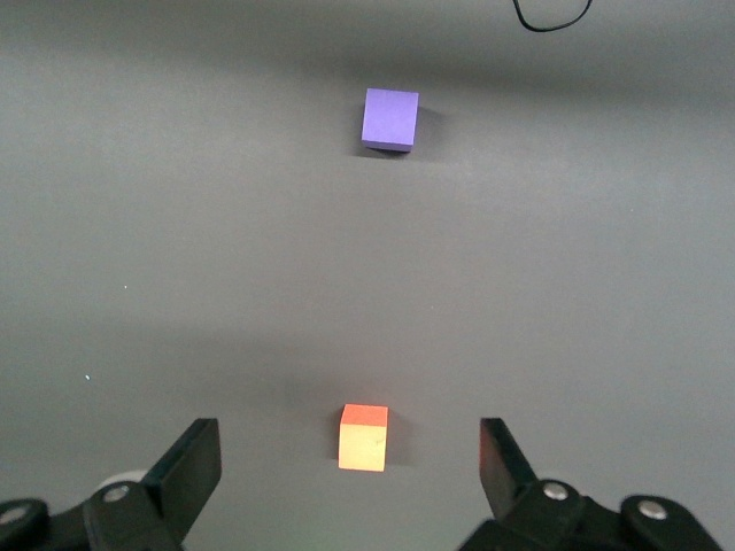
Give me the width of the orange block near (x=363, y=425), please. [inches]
roughly 2.3 inches
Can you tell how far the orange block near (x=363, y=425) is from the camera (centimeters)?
The orange block near (x=363, y=425) sits about 57.6 centimeters away.
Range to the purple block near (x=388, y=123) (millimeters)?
It's roughly 520 millimeters from the lens.
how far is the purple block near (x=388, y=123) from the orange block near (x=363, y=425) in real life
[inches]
It's about 14.9 inches.
